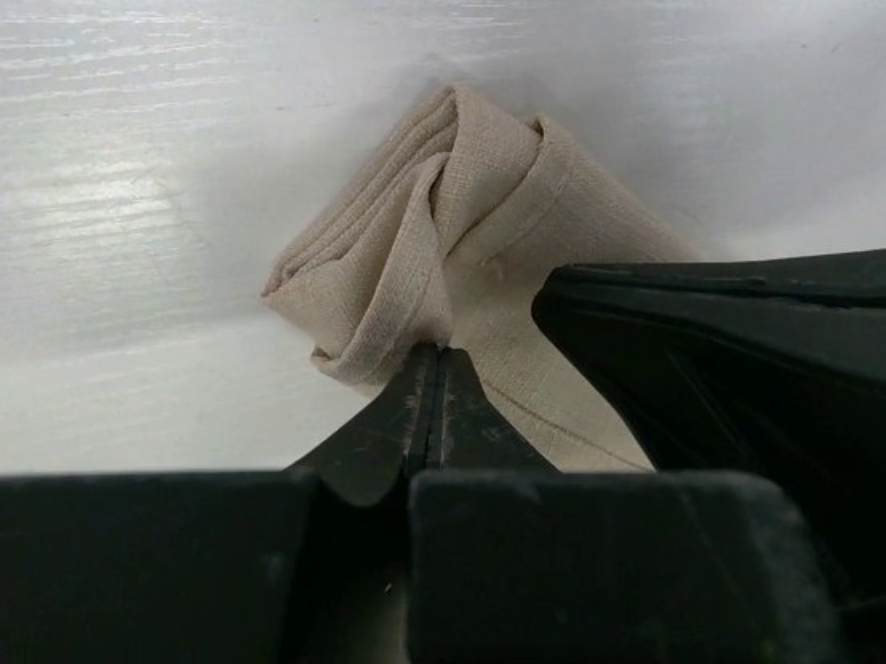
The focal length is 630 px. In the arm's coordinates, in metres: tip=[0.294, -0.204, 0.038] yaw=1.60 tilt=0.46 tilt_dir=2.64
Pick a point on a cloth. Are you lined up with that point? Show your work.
Cloth: at (437, 248)
Where the gripper would land: (419, 301)
Error right in the picture ≈ 0.000 m
Error up in the picture ≈ 0.027 m
Picture right, in the arm's axes = (cos(yaw), sin(yaw)) = (cos(1.60), sin(1.60)) = (-0.029, 1.000)
Picture up, in the arm's axes = (-sin(yaw), cos(yaw)) = (-1.000, -0.029)
Move = error right × picture right + error up × picture up = 0.000 × (-0.029, 1.000) + 0.027 × (-1.000, -0.029) = (-0.027, -0.001) m
New position = tip + move = (0.294, -0.204) + (-0.027, -0.001) = (0.267, -0.205) m
Length of the move = √((-0.027)² + (-0.001)²) = 0.027 m
Lined up (within 0.02 m)? 0.027 ≥ 0.02, so no
